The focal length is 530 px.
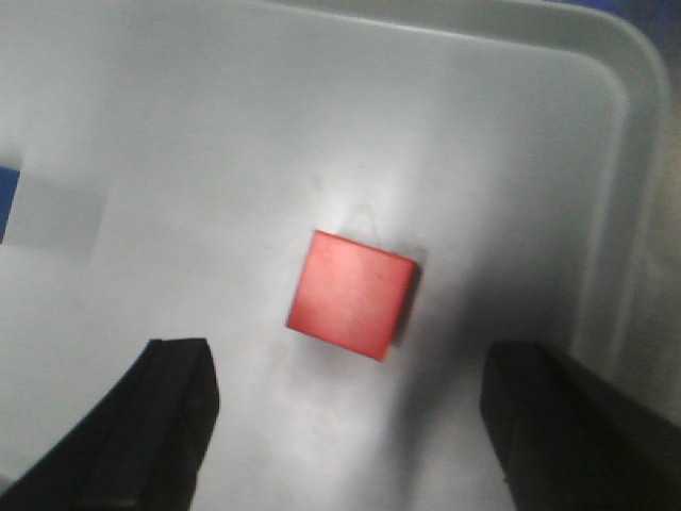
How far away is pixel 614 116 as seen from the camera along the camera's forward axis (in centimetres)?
20.0

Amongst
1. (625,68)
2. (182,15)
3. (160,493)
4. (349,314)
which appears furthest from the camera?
(182,15)

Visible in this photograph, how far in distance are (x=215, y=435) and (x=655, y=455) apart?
19.0cm

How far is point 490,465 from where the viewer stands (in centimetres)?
20.6

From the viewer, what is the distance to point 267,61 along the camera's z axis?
234 mm

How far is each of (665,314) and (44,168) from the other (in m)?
0.274

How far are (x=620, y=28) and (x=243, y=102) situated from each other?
15.2cm

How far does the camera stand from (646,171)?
191 mm

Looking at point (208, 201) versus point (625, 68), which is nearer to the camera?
point (625, 68)

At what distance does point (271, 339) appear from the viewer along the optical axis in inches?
8.87

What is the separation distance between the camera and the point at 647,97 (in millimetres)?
193

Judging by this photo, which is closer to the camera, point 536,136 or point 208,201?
point 536,136

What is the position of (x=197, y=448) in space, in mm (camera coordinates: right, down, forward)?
(-27, 40, 101)

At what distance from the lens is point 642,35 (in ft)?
0.624

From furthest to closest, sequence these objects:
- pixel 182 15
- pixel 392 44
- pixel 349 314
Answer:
pixel 182 15 → pixel 392 44 → pixel 349 314

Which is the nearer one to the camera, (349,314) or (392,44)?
(349,314)

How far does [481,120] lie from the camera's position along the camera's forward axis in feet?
0.690

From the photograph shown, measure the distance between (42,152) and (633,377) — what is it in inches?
10.76

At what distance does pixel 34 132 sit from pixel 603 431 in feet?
0.887

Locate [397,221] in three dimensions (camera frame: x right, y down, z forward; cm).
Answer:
(2.3, -0.6, 21.7)

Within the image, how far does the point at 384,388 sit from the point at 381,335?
5.2 centimetres

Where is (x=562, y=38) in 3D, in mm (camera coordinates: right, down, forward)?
(84, -75, 202)

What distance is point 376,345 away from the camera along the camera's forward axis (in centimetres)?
17.4
